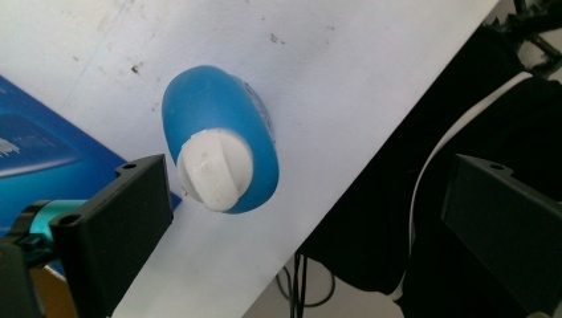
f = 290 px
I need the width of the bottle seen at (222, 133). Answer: roughly 5.2 cm
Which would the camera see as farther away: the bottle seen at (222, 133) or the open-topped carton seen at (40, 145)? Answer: the open-topped carton
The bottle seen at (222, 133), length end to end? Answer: roughly 8.0 cm
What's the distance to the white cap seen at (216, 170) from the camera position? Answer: roughly 11.4 cm
